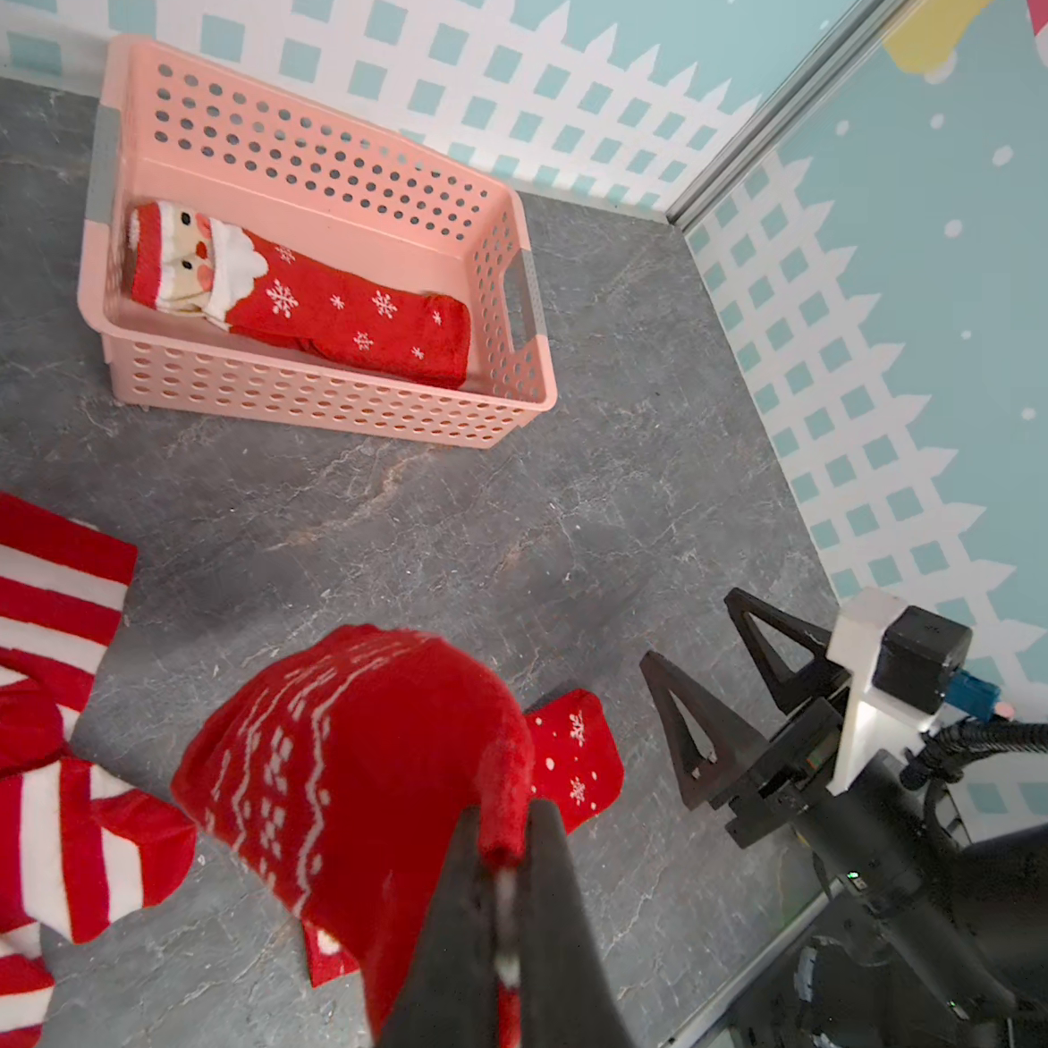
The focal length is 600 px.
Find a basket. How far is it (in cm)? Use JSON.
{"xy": [212, 140], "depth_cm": 43.0}
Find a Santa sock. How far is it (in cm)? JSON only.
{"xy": [206, 267], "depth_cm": 40.4}
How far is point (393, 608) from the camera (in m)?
0.416
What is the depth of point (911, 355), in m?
0.655
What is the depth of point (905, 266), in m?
0.651
